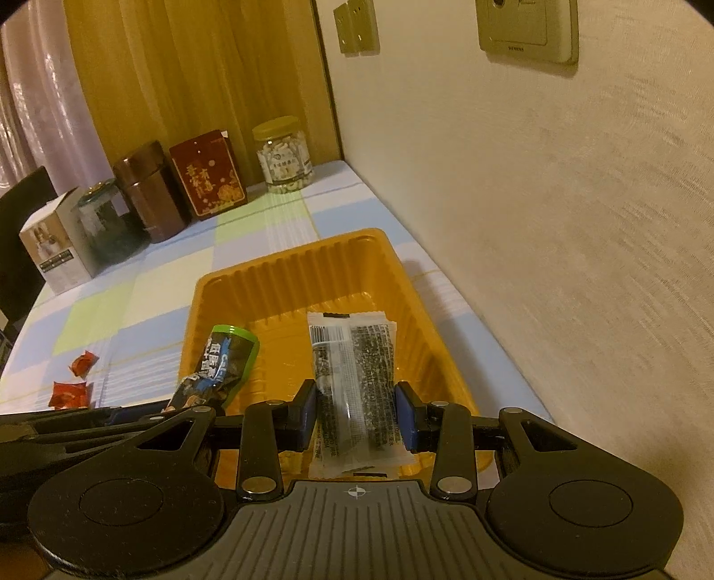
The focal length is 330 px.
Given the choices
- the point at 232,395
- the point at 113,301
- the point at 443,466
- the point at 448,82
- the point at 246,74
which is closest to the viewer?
the point at 443,466

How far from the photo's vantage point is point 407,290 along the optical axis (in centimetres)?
28.1

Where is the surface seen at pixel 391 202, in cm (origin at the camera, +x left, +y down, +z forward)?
(-5.7, -16.5, 49.8)

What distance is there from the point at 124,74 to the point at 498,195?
714 millimetres

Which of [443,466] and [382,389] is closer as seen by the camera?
[443,466]

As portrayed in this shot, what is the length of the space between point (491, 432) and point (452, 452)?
0.021 metres

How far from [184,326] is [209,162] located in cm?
33.0

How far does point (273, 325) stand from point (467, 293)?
0.707 ft

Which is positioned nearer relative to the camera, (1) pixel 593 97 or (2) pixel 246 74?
(1) pixel 593 97

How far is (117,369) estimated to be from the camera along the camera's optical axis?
0.364 meters

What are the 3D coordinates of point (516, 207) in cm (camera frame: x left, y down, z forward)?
(-11.9, -7.5, 21.8)

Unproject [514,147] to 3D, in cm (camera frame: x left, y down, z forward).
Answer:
(-11.1, -11.2, 19.3)

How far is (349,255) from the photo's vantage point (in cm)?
35.8

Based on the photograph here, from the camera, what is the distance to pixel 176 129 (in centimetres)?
54.8

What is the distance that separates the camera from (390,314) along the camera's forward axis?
1.046 feet

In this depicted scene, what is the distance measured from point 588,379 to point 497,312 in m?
0.120

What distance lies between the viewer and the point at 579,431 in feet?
0.672

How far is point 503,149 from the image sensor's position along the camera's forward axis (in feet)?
0.674

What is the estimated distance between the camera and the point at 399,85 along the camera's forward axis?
320 mm

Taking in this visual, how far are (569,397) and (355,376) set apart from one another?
18.4 centimetres

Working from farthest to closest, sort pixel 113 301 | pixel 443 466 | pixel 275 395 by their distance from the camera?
pixel 113 301
pixel 275 395
pixel 443 466

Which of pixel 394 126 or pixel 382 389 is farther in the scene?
pixel 394 126

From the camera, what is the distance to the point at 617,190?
0.124 metres
